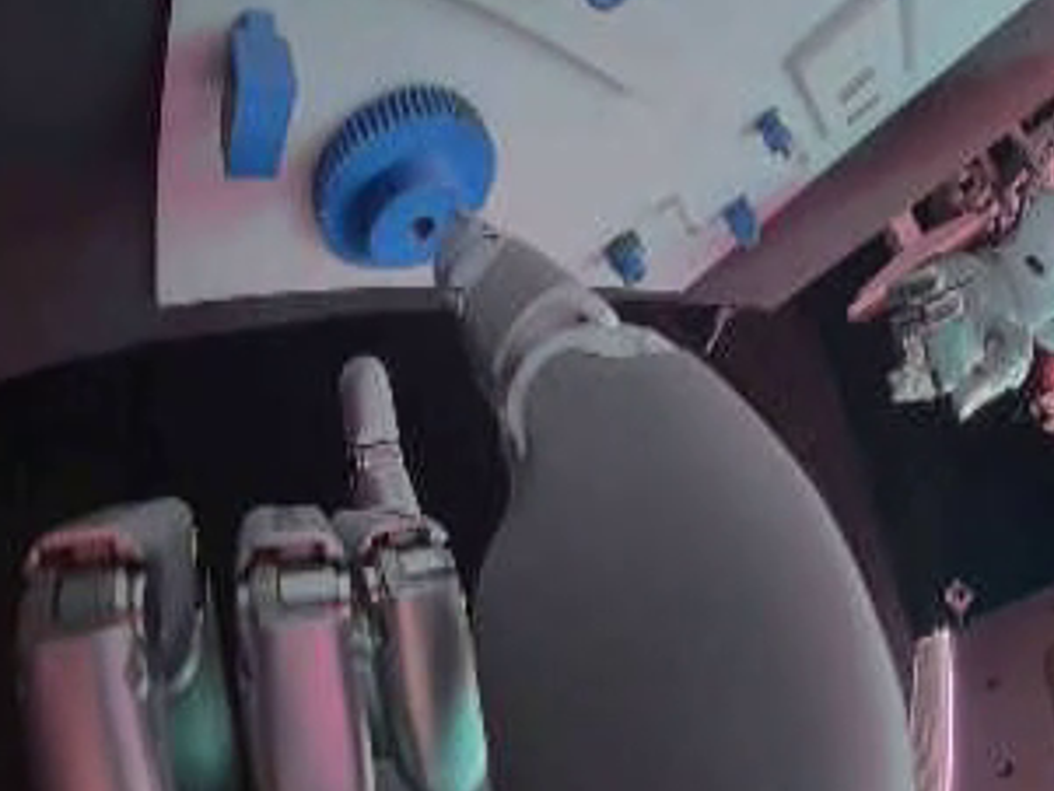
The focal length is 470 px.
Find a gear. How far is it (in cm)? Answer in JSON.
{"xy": [400, 180], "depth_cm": 12.7}
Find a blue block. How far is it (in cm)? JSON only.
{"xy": [257, 96], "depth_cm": 7.4}
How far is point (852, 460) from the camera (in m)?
1.83
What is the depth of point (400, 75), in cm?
11.3
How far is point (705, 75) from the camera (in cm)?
15.3
